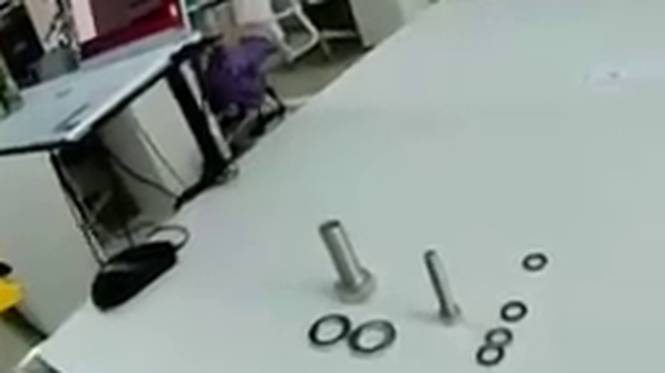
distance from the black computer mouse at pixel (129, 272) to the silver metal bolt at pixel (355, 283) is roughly 280 mm
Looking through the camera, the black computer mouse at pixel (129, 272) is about 547 mm away.
